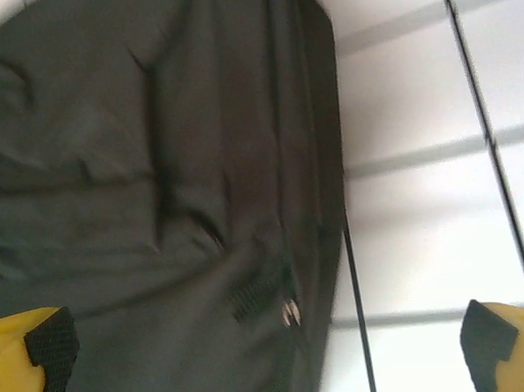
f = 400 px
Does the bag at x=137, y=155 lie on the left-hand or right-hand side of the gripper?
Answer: left
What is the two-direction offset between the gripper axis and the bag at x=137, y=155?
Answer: left by 3.1 inches / down by 1.0 inches
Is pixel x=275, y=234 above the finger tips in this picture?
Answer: yes
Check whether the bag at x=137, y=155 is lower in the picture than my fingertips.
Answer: no
